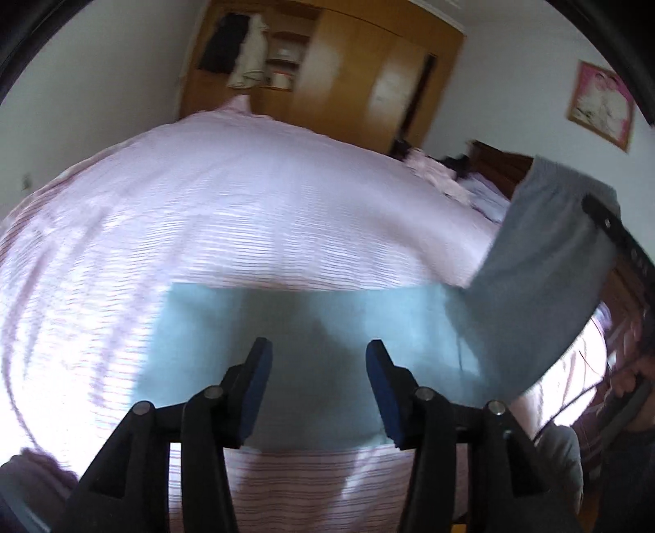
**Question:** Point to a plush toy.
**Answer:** Plush toy not found.

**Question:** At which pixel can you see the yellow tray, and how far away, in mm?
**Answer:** Can't see any yellow tray.

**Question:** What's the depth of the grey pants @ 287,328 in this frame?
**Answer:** 232 millimeters.

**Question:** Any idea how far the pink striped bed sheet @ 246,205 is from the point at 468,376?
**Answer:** 390 millimeters.

